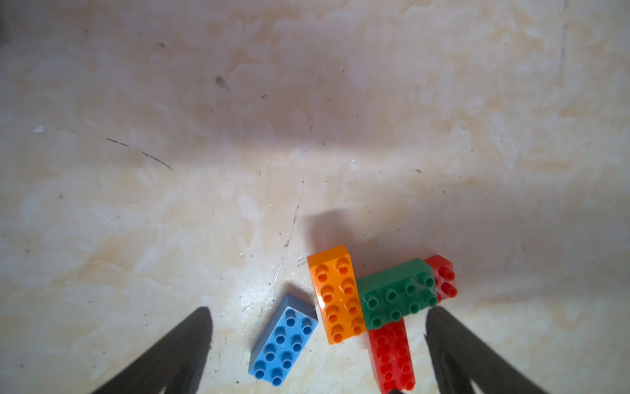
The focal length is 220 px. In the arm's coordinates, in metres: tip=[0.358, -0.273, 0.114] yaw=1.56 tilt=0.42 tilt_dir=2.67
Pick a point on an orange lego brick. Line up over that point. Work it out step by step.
Orange lego brick: at (331, 263)
Going straight down, the gripper lands at: (295, 243)
Offset right in the picture ~ 0.023 m
Offset up in the picture ~ -0.005 m
Picture right, in the arm's axes = (cos(yaw), sin(yaw)) = (cos(1.56), sin(1.56)) = (0.011, 1.000)
Picture up, in the arm's axes = (-sin(yaw), cos(yaw)) = (-1.000, 0.011)
Move = offset right * picture right + offset up * picture up = 0.023 * (0.011, 1.000) + (-0.005) * (-1.000, 0.011) = (0.005, 0.023) m
Target = tip + move = (0.358, -0.273) + (0.005, 0.023) = (0.363, -0.250) m
Length of the move = sqrt(0.005**2 + 0.023**2) = 0.024 m
Lined up before moving (within 0.02 m)? 0.024 >= 0.02, so no
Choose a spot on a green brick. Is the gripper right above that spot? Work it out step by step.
Green brick: at (397, 292)
Going straight down, the gripper lands at: (295, 243)
Offset right in the picture ~ 0.076 m
Offset up in the picture ~ -0.030 m
Picture right, in the arm's axes = (cos(yaw), sin(yaw)) = (cos(1.56), sin(1.56)) = (0.011, 1.000)
Picture up, in the arm's axes = (-sin(yaw), cos(yaw)) = (-1.000, 0.011)
Move = offset right * picture right + offset up * picture up = 0.076 * (0.011, 1.000) + (-0.030) * (-1.000, 0.011) = (0.031, 0.076) m
Target = tip + move = (0.358, -0.273) + (0.031, 0.076) = (0.389, -0.197) m
Length of the move = sqrt(0.031**2 + 0.076**2) = 0.082 m
Lined up (within 0.02 m)? 0.082 >= 0.02, so no
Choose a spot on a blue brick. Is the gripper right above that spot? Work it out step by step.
Blue brick: at (289, 329)
Going straight down, the gripper lands at: (295, 243)
Offset right in the picture ~ -0.007 m
Offset up in the picture ~ -0.063 m
Picture right, in the arm's axes = (cos(yaw), sin(yaw)) = (cos(1.56), sin(1.56)) = (0.011, 1.000)
Picture up, in the arm's axes = (-sin(yaw), cos(yaw)) = (-1.000, 0.011)
Move = offset right * picture right + offset up * picture up = -0.007 * (0.011, 1.000) + (-0.063) * (-1.000, 0.011) = (0.063, -0.008) m
Target = tip + move = (0.358, -0.273) + (0.063, -0.008) = (0.421, -0.281) m
Length of the move = sqrt(0.063**2 + (-0.008)**2) = 0.064 m
Lined up (within 0.02 m)? 0.064 >= 0.02, so no
